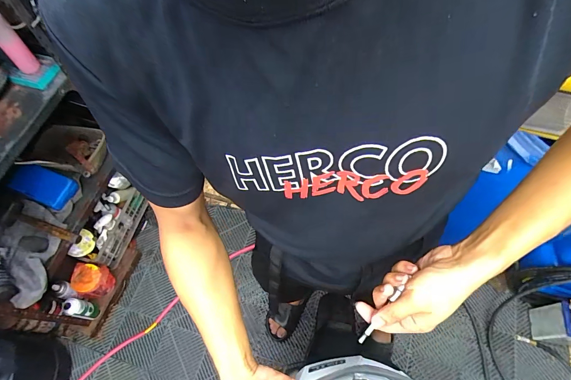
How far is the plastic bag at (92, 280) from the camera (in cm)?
130.8
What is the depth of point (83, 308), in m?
1.216
